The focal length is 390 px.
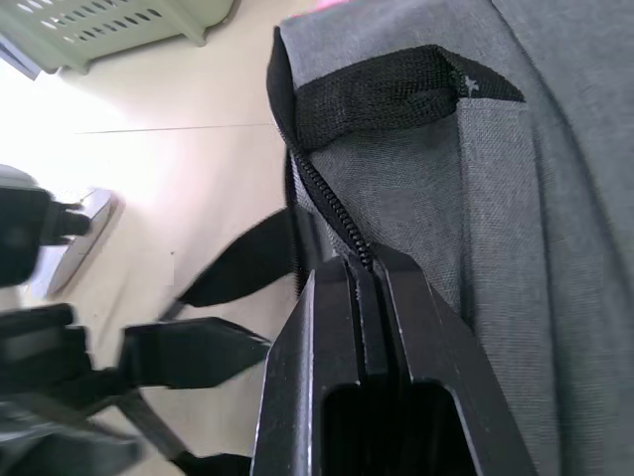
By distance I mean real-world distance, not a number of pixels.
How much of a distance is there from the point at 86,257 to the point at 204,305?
19.9cm

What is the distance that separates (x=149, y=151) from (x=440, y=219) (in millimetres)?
334

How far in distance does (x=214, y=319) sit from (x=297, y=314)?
111mm

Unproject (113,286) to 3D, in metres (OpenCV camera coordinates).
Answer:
(-0.161, 0.039, 0.309)

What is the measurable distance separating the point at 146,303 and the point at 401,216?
237 mm

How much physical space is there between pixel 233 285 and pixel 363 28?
12.9 cm

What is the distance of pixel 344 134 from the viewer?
120 mm

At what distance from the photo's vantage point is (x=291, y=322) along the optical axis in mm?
69

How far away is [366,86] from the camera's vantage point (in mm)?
116

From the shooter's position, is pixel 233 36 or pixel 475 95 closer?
pixel 475 95

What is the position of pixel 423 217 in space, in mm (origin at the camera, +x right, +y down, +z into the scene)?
(29, -6, 108)

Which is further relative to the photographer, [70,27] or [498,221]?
[70,27]

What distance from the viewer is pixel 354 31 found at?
0.14 m

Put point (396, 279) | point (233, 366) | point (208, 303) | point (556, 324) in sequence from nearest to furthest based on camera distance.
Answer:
point (396, 279) < point (556, 324) < point (233, 366) < point (208, 303)

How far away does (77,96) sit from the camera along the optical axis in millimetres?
480

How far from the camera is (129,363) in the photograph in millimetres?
175

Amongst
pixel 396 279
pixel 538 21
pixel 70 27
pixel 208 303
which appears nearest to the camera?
pixel 396 279

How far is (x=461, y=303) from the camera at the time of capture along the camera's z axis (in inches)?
3.65

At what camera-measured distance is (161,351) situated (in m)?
0.17

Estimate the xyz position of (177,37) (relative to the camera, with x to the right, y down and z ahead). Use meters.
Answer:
(-0.158, -0.228, 0.441)

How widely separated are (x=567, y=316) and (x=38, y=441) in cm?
12.8

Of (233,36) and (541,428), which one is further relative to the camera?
(233,36)

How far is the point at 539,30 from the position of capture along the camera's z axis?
0.13 metres
